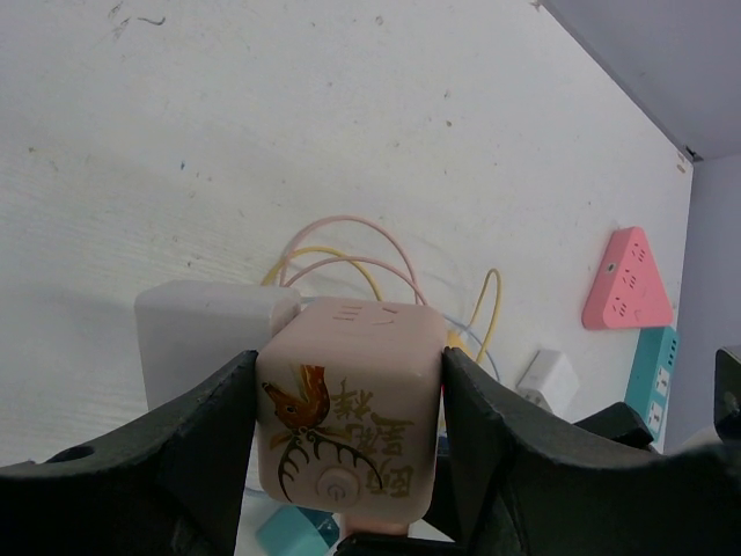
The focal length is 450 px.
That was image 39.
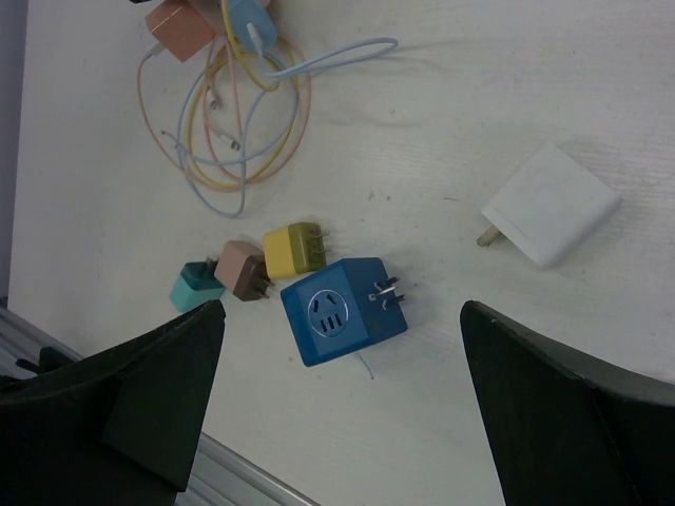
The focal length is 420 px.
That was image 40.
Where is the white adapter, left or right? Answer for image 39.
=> right
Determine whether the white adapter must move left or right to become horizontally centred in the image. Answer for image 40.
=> left
